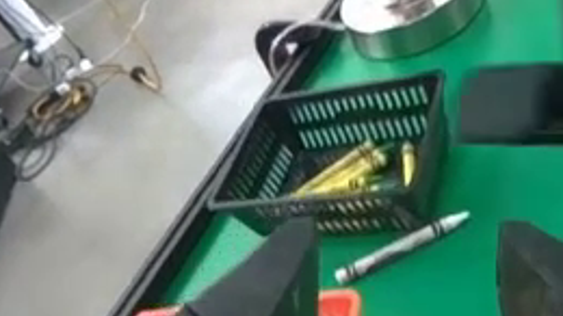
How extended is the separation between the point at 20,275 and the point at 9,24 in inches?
66.23

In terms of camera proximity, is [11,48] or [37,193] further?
[11,48]

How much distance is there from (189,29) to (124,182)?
0.92 m

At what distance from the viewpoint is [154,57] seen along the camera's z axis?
3.01 m

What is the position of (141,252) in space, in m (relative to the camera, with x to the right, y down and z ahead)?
(-0.397, 0.270, 2.085)

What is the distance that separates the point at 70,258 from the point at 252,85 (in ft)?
2.67

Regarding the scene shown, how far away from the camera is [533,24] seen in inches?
21.37

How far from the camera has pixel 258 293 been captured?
7.9 cm

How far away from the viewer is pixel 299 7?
2694 millimetres

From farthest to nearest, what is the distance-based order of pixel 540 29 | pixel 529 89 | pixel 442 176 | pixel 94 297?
1. pixel 94 297
2. pixel 540 29
3. pixel 442 176
4. pixel 529 89

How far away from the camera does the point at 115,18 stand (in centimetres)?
351.5

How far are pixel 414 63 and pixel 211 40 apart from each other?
235.1cm

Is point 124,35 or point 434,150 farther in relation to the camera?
point 124,35

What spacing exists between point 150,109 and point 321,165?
2.24 metres

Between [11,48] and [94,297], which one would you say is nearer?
[94,297]

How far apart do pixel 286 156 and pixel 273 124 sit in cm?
2.8

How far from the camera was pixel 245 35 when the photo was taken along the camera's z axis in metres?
2.75

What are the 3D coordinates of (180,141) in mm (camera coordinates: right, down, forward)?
(-335, -57, 2425)

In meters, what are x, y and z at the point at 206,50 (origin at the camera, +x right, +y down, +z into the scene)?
(-0.291, -0.430, 2.827)

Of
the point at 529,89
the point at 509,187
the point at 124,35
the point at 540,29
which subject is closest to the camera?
the point at 529,89

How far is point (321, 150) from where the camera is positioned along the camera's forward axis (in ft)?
1.81

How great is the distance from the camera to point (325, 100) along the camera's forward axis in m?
0.53

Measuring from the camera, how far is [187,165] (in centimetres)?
229.5
